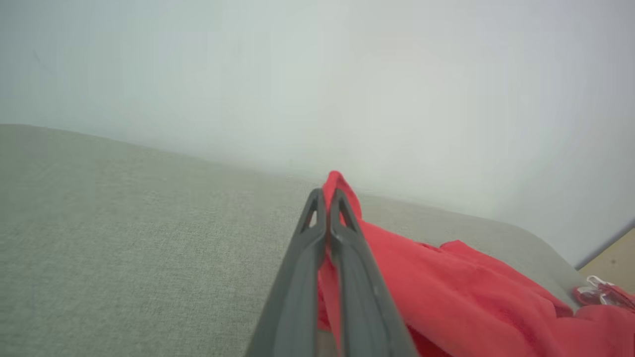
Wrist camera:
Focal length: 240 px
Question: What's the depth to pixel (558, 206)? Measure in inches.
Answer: I'd say 30.1 inches.

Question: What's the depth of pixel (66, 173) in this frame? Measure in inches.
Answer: I'd estimate 9.3 inches.

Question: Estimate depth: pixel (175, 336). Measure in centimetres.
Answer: Maybe 15.8 centimetres.

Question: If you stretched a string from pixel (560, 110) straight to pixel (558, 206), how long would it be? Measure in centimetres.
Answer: About 38.0 centimetres.

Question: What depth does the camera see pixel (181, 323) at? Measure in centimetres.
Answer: 16.6 centimetres.

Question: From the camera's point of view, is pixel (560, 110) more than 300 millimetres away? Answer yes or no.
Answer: Yes.

